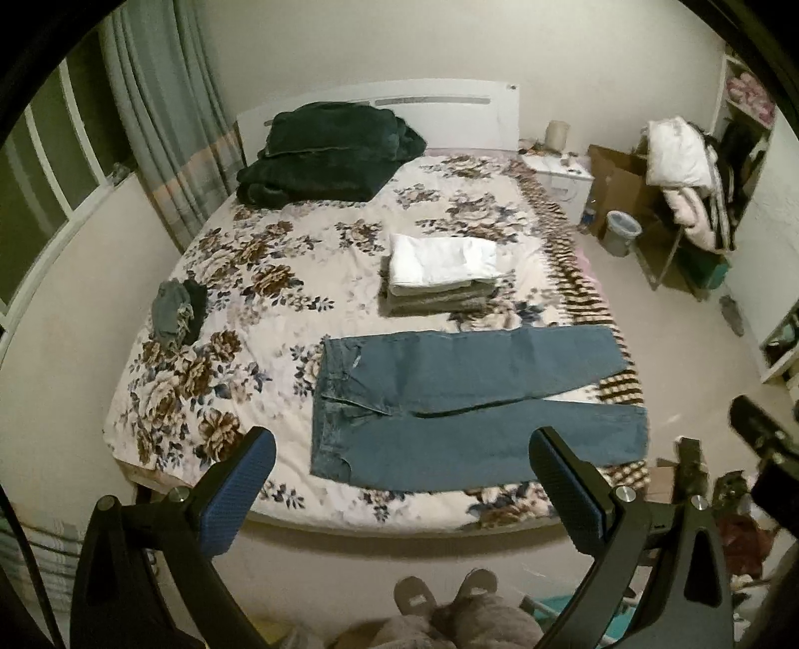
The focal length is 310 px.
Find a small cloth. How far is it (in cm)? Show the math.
Location: (431, 264)
Endpoints: (389, 264), (496, 264)
Apparent span = 496 - 389 = 107 px
Real span ≈ 29.3 cm
Depth = focal length · real span / apparent span = 310 · 29.3 / 107 = 84.9 cm
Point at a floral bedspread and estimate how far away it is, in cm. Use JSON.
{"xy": [289, 278], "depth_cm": 99.2}
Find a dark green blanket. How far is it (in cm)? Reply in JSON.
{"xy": [325, 150], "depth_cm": 119.9}
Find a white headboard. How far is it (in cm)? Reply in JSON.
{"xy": [456, 113], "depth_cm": 140.5}
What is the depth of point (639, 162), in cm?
143.8
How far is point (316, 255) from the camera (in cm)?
104.2
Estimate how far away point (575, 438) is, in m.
0.632
